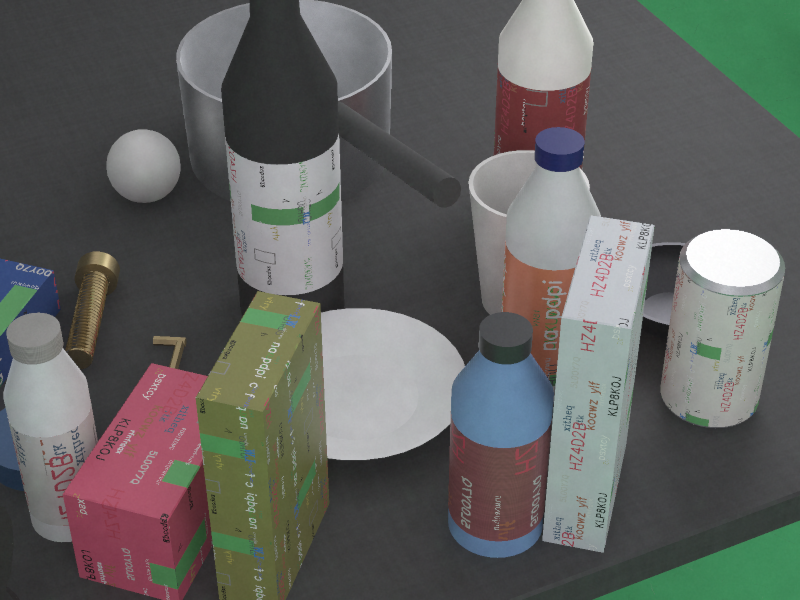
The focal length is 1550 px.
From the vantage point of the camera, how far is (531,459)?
89.8 cm

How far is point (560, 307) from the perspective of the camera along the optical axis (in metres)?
0.997

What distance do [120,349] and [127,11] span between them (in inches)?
19.06

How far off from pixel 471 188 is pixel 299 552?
11.28 inches

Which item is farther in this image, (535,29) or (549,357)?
(535,29)

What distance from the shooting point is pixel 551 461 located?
2.983 feet

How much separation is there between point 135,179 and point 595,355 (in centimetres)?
47.7

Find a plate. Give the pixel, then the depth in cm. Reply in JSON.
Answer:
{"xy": [384, 382], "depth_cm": 106.0}

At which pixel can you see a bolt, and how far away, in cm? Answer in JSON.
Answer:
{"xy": [90, 304], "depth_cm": 109.4}

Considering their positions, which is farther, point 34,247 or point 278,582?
point 34,247

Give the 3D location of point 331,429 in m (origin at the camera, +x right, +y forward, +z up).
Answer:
(-0.045, 1.025, -0.086)

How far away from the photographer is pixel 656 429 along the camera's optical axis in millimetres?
1030

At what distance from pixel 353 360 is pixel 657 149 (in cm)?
36.2

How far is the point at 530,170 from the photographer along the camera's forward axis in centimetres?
110.5

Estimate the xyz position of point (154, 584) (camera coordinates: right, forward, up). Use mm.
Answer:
(-145, 913, -168)

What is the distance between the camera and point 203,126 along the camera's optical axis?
1198 mm

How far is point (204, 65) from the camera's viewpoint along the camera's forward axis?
4.187ft

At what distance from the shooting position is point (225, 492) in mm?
856

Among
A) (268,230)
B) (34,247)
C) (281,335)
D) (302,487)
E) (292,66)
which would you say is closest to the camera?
(281,335)
